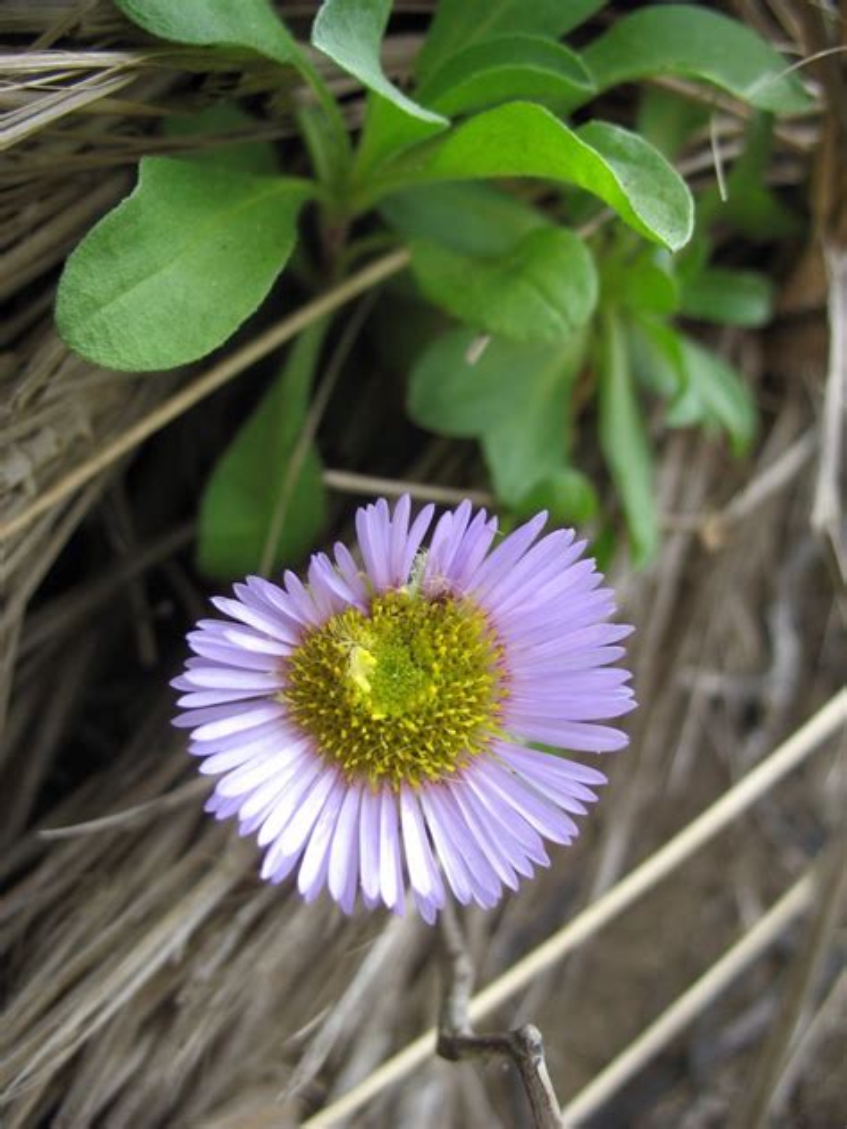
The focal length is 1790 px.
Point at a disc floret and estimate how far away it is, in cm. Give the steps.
Pixel: (399, 688)
Edges: (286, 706), (503, 672)
Apparent size = sqrt((503 - 286)**2 + (706 - 672)**2) = 220 px
Actual size ~ 2.0 cm
Distance = focal length * actual size / apparent size = 1790 * 2.0 / 220 = 16.3 cm
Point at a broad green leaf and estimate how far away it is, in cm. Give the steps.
Pixel: (560, 159)
Edges: (406, 156), (688, 195)
Apparent size = sqrt((688 - 406)**2 + (195 - 156)**2) = 285 px
Actual size ~ 2.4 cm
Distance = focal length * actual size / apparent size = 1790 * 2.4 / 285 = 15.1 cm
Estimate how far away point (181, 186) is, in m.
0.159
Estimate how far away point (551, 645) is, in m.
0.155
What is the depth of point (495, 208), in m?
0.181
